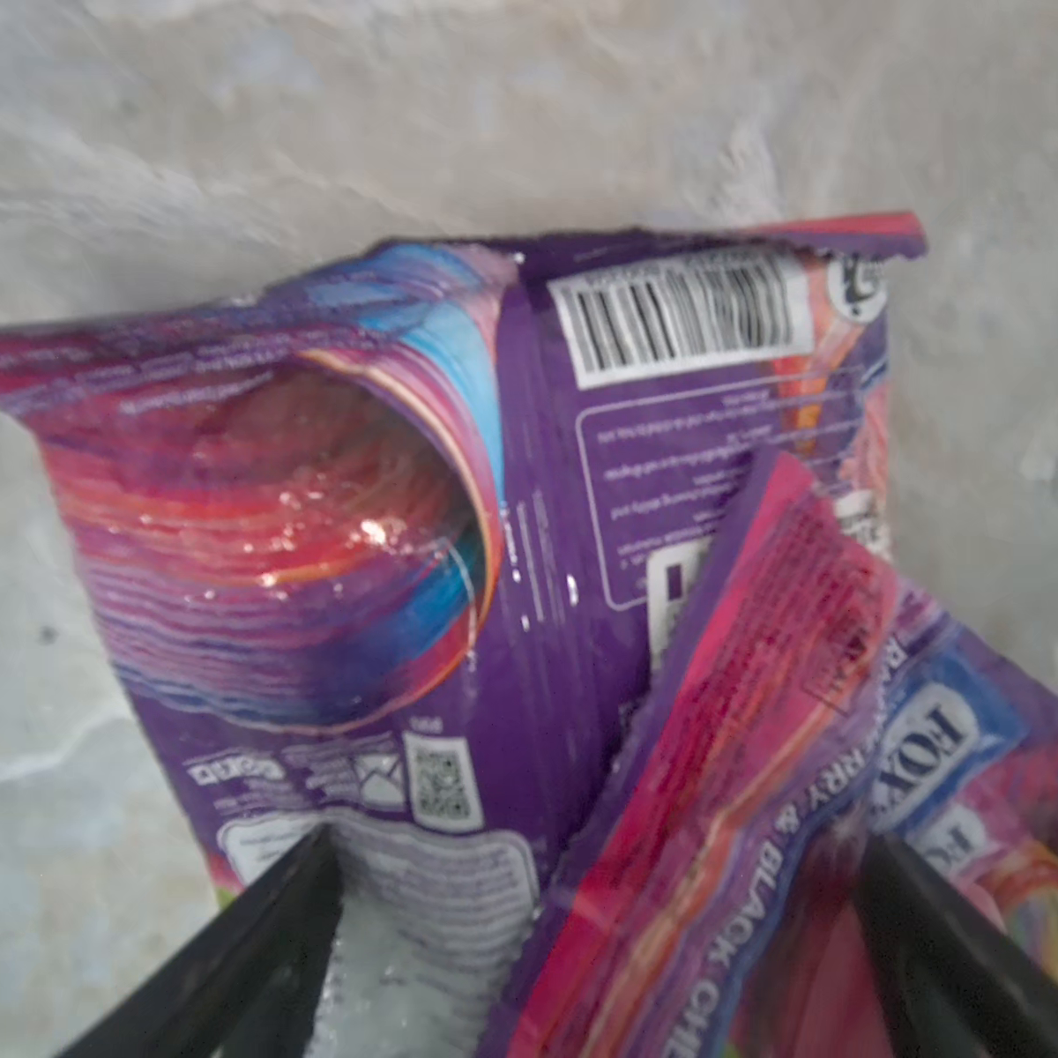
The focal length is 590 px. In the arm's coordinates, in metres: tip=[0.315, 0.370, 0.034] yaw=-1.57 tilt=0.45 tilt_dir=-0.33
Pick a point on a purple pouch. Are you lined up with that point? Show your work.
Purple pouch: pixel (532, 567)
Spot straight below the gripper: (598, 809)
Error right in the image ≈ -0.013 m
Error up in the image ≈ 0.046 m
Image right, in the arm's axes = (cos(yaw), sin(yaw)) = (cos(-1.57), sin(-1.57)) = (0.001, -1.000)
Image up, in the arm's axes = (-sin(yaw), cos(yaw)) = (1.000, 0.001)
Move = error right × image right + error up × image up = -0.013 × (0.001, -1.000) + 0.046 × (1.000, 0.001) = (0.046, 0.013) m
New position = tip + move = (0.315, 0.370) + (0.046, 0.013) = (0.361, 0.383) m
Length of the move = √(0.046² + 0.013²) = 0.048 m
Lined up (within 0.02 m)? 0.048 ≥ 0.02, so no
